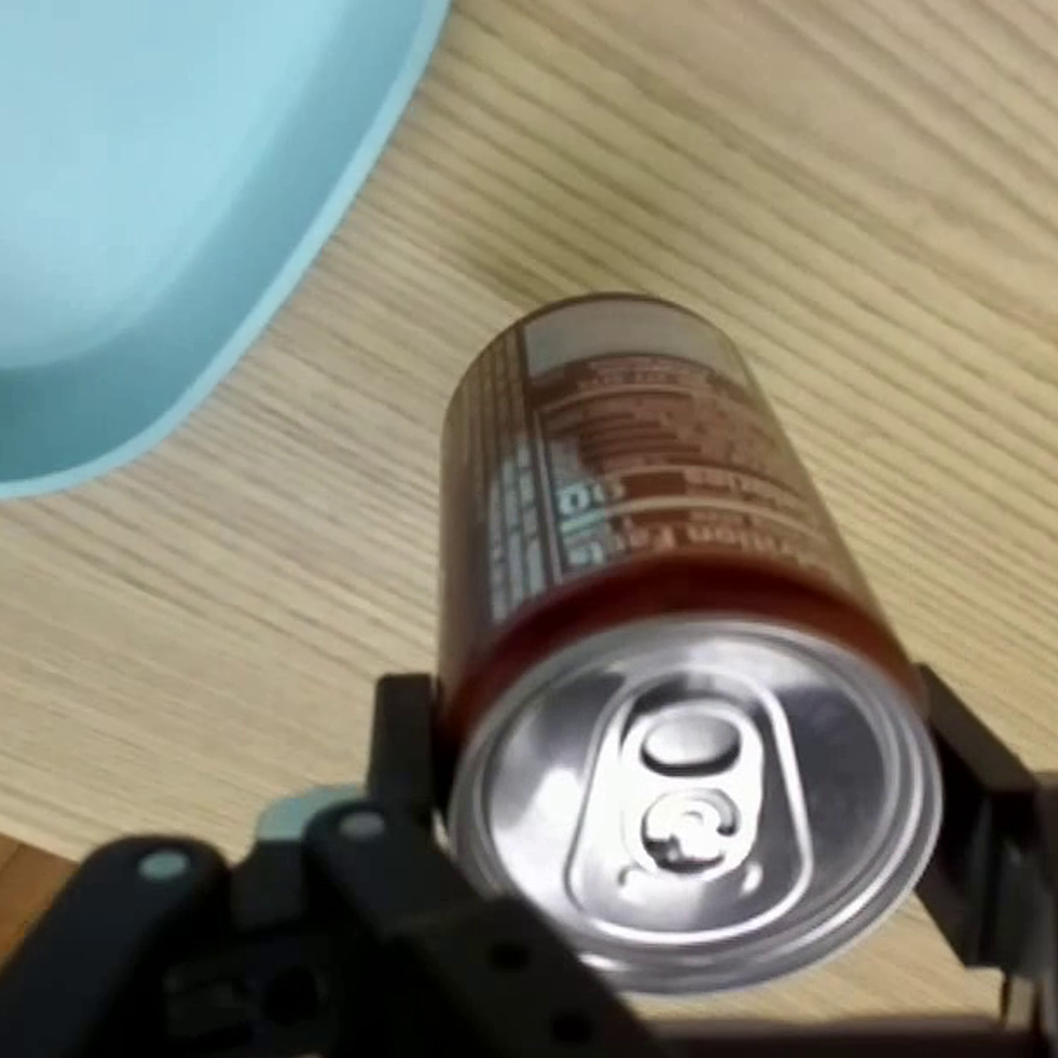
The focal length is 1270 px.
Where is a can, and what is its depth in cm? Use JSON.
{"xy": [683, 725], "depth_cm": 13.5}
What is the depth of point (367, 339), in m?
0.263
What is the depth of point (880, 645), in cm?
13.3
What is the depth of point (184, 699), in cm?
31.3
